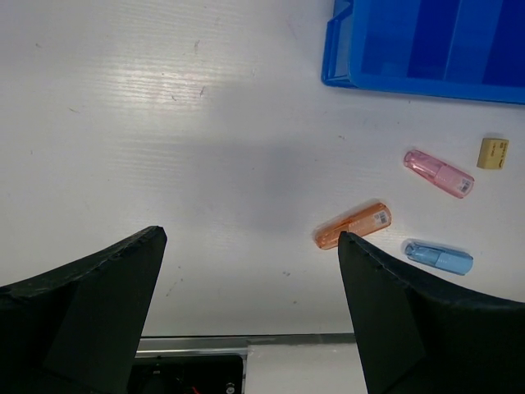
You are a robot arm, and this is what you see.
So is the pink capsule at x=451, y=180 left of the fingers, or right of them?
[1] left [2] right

2

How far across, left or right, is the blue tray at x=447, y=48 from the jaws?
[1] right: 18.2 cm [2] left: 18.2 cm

1

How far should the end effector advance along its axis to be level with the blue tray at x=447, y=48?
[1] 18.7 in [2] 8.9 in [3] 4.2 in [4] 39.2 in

2

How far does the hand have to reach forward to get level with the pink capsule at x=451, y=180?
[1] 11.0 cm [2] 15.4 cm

2

